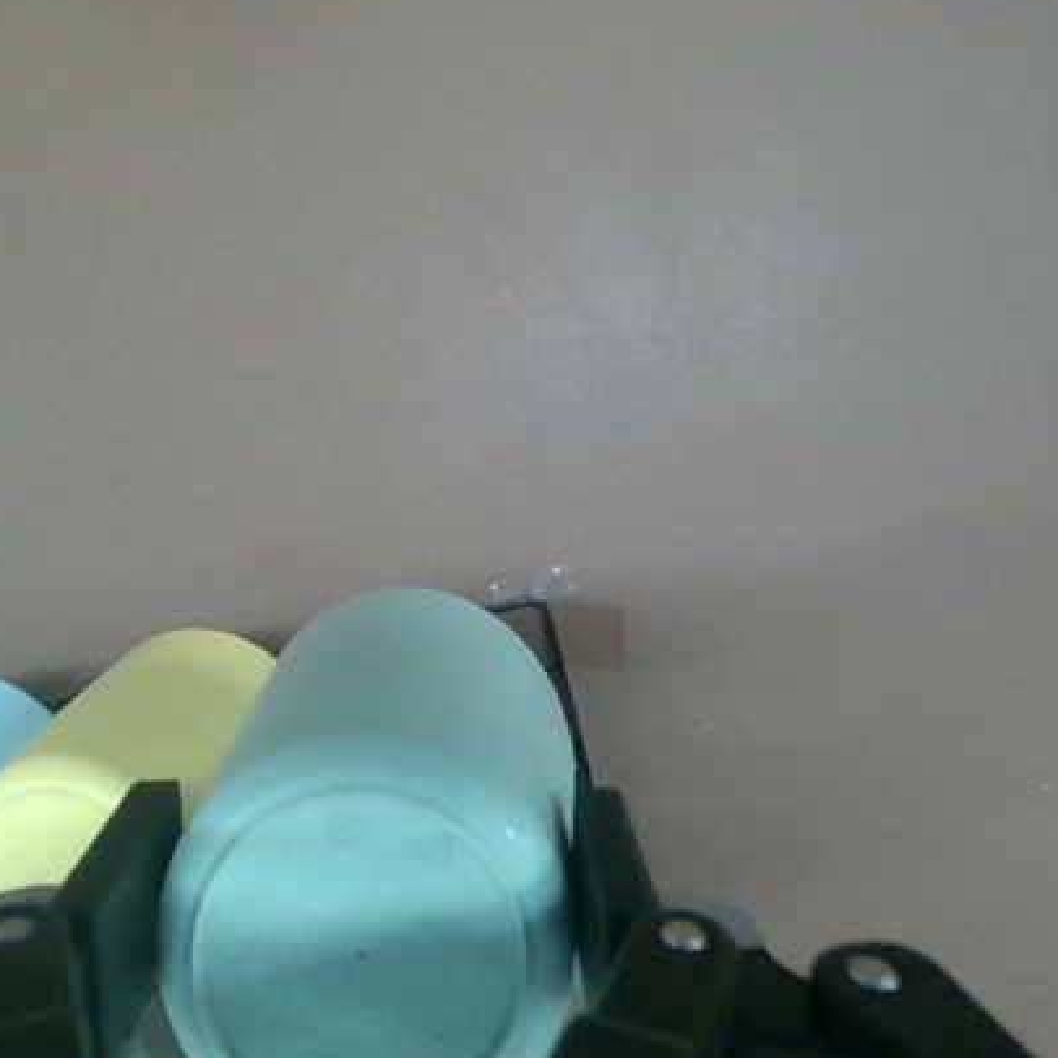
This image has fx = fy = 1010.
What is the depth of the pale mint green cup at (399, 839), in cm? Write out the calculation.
Actual size: about 5.1 cm
Edges: (183, 839), (566, 839)
Size in the image = 566 - 183 = 383 px
Distance = focal length * actual size / size in the image = 1010 * 5.1 / 383 = 13.4 cm
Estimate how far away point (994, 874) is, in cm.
36.1
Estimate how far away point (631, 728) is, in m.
0.371
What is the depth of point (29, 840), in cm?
22.7
